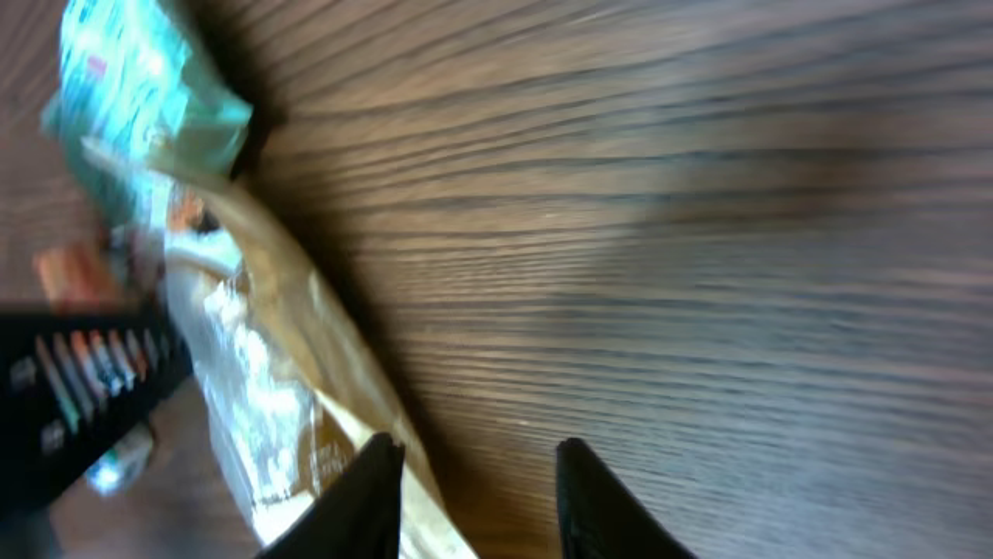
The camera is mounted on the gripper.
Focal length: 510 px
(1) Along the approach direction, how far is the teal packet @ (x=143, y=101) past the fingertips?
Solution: About 9.5 cm
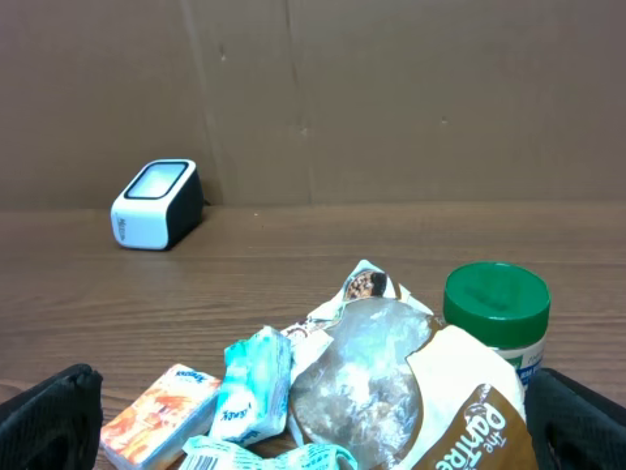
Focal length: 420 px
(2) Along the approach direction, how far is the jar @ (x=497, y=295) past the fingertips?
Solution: About 16.1 cm
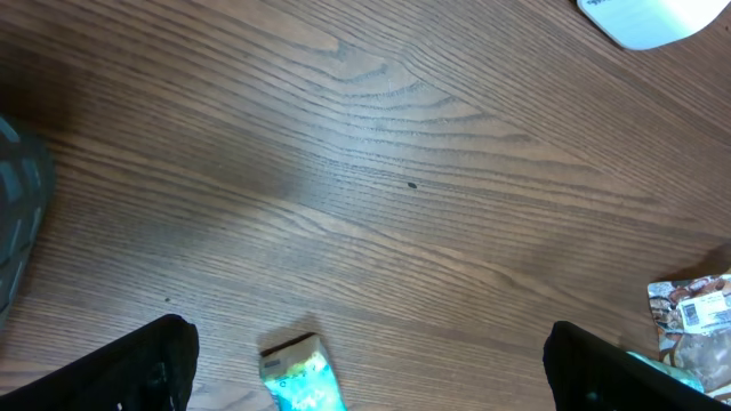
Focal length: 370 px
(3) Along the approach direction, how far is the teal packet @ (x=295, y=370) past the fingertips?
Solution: About 12.5 cm
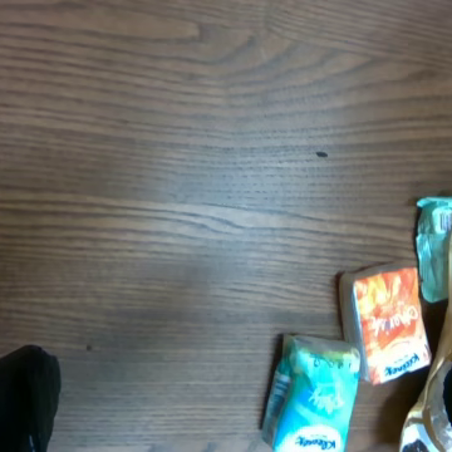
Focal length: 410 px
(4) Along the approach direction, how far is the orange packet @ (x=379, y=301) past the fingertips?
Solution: About 15.5 cm
